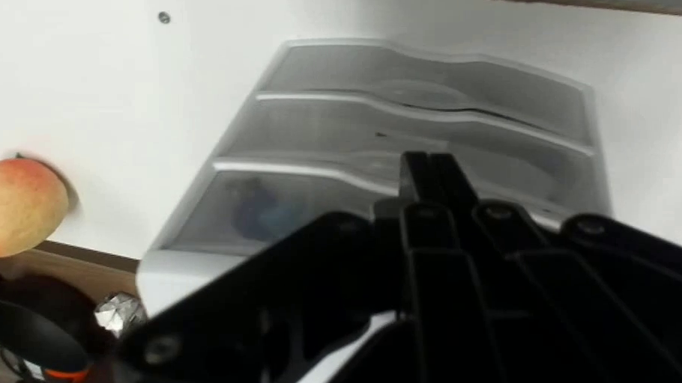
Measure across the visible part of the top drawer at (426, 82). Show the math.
Real size ≈ 16.4 cm
Opposite edges: (279, 58), (586, 109)
Size in pixels = √((586 - 279)² + (109 - 58)²) = 311 px
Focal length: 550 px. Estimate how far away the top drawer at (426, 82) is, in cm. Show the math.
Distance = focal length × real size / size in pixels = 550 × 16.4 / 311 = 29.0 cm
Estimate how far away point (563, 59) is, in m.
0.288
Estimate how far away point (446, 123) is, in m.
0.249
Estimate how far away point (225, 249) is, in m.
0.204
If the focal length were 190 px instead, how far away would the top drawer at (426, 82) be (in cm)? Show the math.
Distance = focal length × real size / size in pixels = 190 × 16.4 / 311 = 10.0 cm
